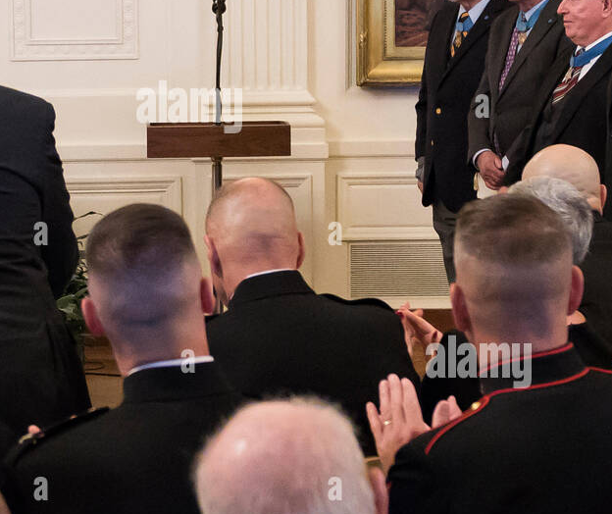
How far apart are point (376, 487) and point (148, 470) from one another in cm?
34

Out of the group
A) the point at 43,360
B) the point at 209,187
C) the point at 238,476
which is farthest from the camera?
the point at 209,187

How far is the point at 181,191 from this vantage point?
6.51 m

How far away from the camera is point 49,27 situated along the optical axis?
6358 mm

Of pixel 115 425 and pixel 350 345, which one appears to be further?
pixel 350 345

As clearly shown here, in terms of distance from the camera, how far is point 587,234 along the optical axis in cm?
310

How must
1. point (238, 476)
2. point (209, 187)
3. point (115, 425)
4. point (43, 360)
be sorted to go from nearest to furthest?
point (238, 476), point (115, 425), point (43, 360), point (209, 187)

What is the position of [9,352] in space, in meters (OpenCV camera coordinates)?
(-0.59, 0.19, 2.60)

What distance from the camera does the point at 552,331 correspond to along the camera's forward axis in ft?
7.53

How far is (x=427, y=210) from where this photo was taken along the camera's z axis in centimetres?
671

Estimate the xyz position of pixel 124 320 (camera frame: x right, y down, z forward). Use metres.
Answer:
(-0.30, 0.10, 2.15)

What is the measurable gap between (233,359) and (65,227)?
1.61ft

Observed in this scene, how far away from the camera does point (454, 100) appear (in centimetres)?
558

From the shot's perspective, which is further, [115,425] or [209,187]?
[209,187]

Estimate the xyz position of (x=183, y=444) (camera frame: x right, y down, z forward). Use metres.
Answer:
(-0.18, 0.28, 2.01)

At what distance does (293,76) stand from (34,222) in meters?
3.89

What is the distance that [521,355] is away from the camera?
7.49 ft

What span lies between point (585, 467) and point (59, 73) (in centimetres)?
474

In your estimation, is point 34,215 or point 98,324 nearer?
point 98,324

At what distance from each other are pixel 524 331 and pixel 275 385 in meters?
0.56

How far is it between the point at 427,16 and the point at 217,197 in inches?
150

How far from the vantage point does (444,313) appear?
6.66 meters

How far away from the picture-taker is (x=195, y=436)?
2.03 meters
